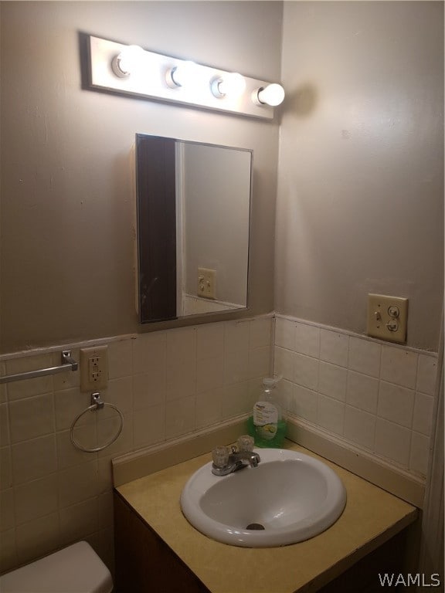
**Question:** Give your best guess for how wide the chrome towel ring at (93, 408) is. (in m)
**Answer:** 0.13

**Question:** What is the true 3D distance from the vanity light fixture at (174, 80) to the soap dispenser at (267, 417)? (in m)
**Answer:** 0.97

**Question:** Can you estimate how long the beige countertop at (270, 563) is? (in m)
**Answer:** 0.66

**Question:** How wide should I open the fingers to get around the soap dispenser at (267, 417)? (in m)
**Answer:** 0.10

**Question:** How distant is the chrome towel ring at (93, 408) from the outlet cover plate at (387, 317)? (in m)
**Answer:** 0.78

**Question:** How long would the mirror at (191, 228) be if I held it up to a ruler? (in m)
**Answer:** 0.47

